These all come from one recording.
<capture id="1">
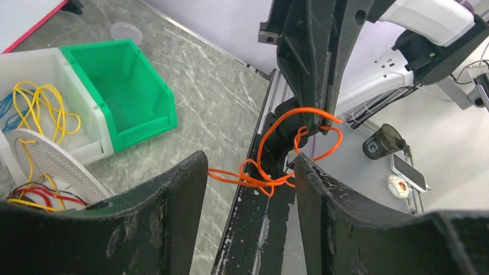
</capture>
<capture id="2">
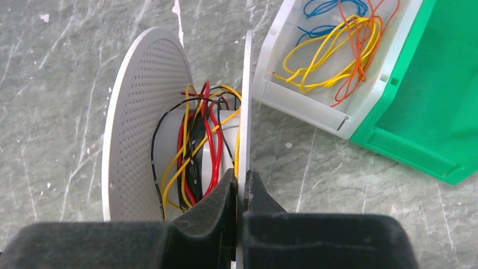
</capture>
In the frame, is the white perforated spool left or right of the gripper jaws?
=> left
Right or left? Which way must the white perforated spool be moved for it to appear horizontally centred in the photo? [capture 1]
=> right
